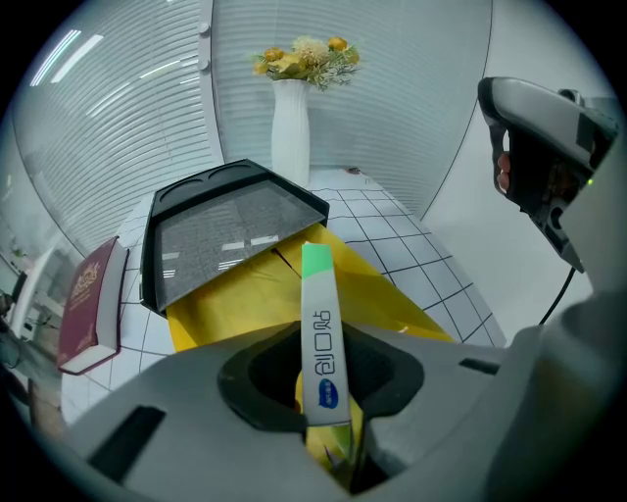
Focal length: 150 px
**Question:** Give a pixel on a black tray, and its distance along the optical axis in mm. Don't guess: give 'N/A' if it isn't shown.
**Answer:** (x=220, y=230), 153 mm

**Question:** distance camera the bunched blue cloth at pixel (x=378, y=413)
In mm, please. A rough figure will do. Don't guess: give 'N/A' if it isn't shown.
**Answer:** N/A

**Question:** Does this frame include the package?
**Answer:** Yes.

